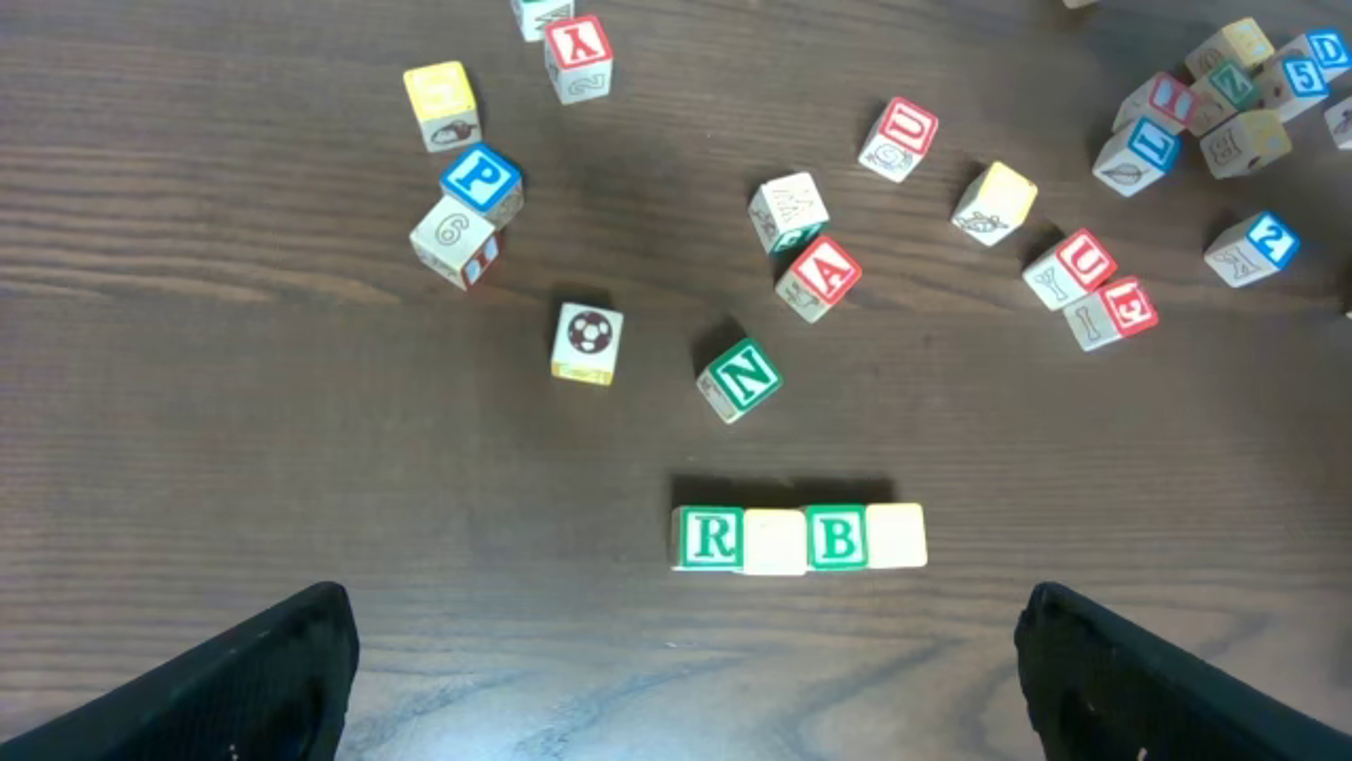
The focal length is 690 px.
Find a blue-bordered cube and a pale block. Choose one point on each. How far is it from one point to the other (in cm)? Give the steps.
Blue-bordered cube: pixel (480, 180), depth ≈ 33.9 cm
Pale block: pixel (776, 527), depth ≈ 32.2 cm
Difference in the image plane ≈ 22.1 cm
Depth difference = 33.9 - 32.2 = 1.7 cm
Straight-line distance = √(difference in the image plane² + depth difference²) = √(22.1² + 1.7²) = 22.2 cm
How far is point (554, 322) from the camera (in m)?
0.359
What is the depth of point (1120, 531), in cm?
38.4
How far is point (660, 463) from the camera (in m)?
0.351
